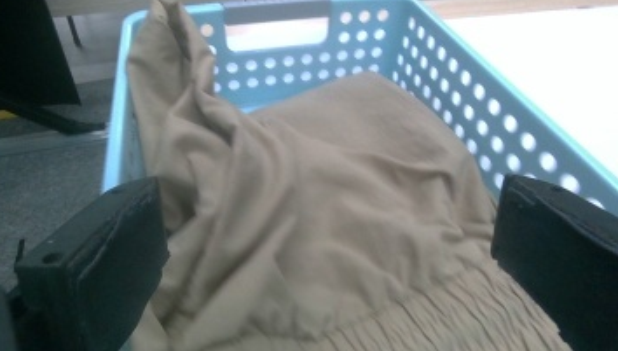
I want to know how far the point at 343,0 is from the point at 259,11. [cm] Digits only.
6.3

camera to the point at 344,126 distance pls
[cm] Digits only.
26.8

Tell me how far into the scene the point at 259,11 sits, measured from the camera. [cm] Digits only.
26.8

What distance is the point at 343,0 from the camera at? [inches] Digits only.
11.0

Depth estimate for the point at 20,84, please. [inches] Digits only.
41.9

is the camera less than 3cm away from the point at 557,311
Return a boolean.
False

